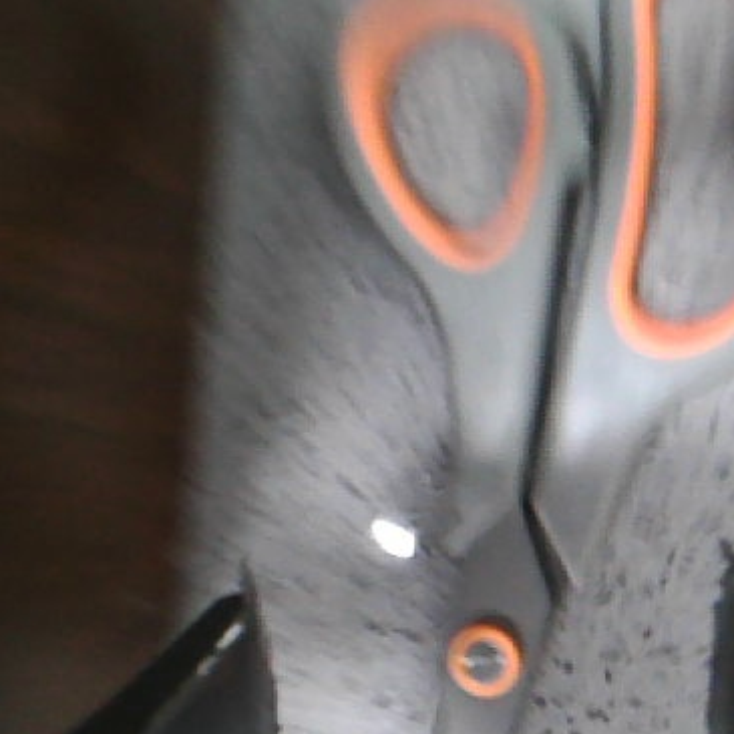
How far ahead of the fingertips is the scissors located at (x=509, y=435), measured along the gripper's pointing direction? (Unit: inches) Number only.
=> 1.8
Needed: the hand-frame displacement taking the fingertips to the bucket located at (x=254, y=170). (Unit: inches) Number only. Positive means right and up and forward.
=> no bucket visible
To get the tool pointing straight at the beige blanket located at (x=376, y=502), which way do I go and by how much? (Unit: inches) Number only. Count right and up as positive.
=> no beige blanket visible
